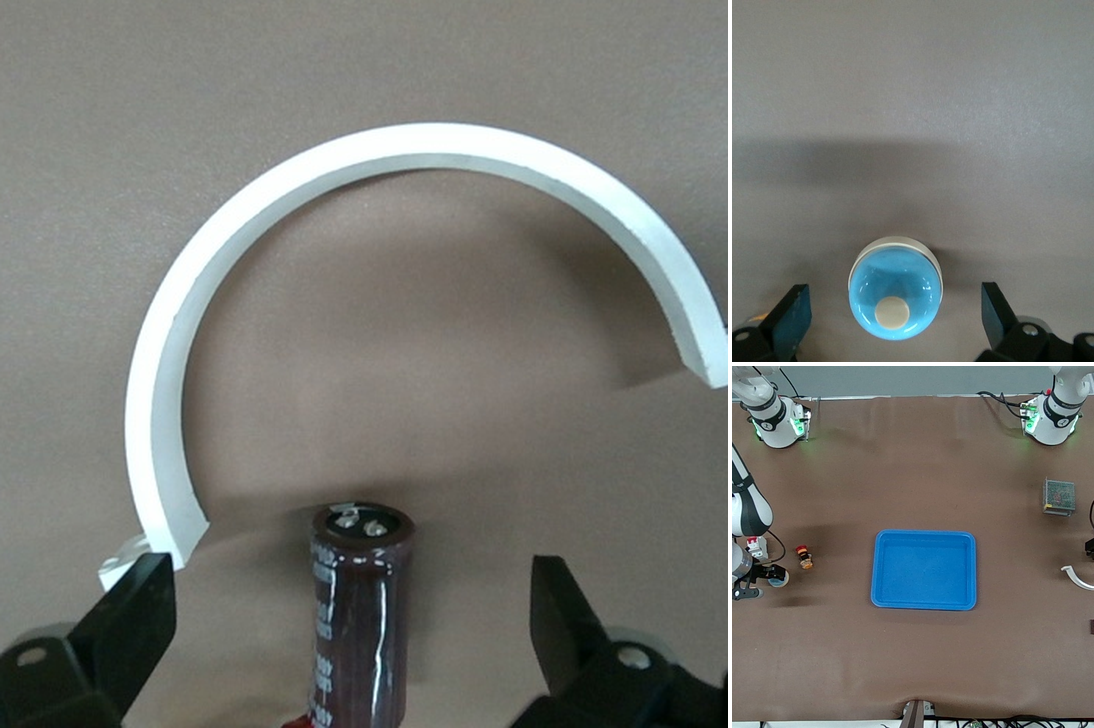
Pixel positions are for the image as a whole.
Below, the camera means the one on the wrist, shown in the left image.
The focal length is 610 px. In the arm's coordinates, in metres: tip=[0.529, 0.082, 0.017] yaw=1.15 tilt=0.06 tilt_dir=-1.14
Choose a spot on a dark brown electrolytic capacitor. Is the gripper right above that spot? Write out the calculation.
Dark brown electrolytic capacitor: at (357, 610)
Spot straight below the gripper: (353, 588)
Gap right in the picture ≈ 0.001 m
Gap up in the picture ≈ -0.005 m
Picture right, in the arm's axes = (cos(yaw), sin(yaw)) = (cos(1.15), sin(1.15)) = (0.408, 0.913)
Picture up, in the arm's axes = (-sin(yaw), cos(yaw)) = (-0.913, 0.408)
Move = gap right * picture right + gap up * picture up = 0.001 * (0.408, 0.913) + (-0.005) * (-0.913, 0.408) = (0.005, -0.001) m
Target = tip + move = (0.529, 0.082) + (0.005, -0.001) = (0.534, 0.081) m
Distance to move = sqrt(0.005^2 + (-0.001)^2) = 0.005 m
Lined up (within 0.02 m)? 0.005 < 0.02, so yes
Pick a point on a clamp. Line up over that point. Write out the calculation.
Clamp: at (430, 146)
Spot straight below the gripper: (353, 588)
Gap right in the picture ≈ 0.022 m
Gap up in the picture ≈ 0.115 m
Picture right, in the arm's axes = (cos(yaw), sin(yaw)) = (cos(1.15), sin(1.15)) = (0.408, 0.913)
Picture up, in the arm's axes = (-sin(yaw), cos(yaw)) = (-0.913, 0.408)
Move = gap right * picture right + gap up * picture up = 0.022 * (0.408, 0.913) + 0.115 * (-0.913, 0.408) = (-0.096, 0.067) m
Target = tip + move = (0.529, 0.082) + (-0.096, 0.067) = (0.433, 0.149) m
Distance to move = sqrt((-0.096)^2 + 0.067^2) = 0.117 m
Lined up already (within 0.02 m)? 0.117 >= 0.02, so no
